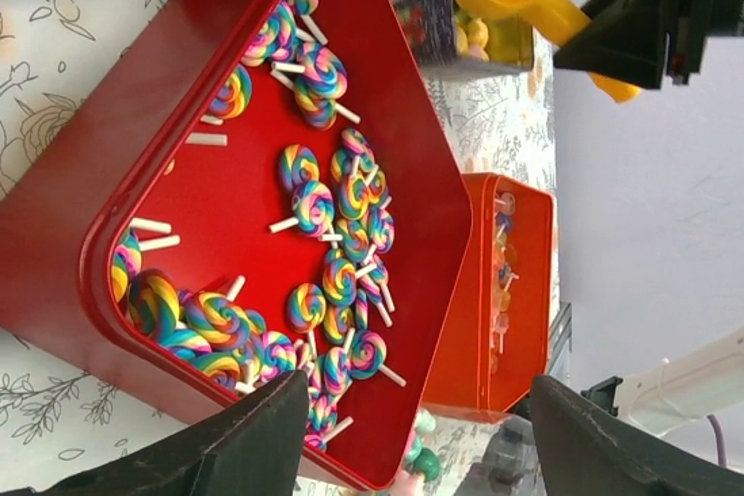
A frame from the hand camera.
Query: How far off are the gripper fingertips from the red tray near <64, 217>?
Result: 10.2 centimetres
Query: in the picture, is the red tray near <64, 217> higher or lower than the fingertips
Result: higher
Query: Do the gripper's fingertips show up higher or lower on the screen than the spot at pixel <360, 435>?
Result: higher
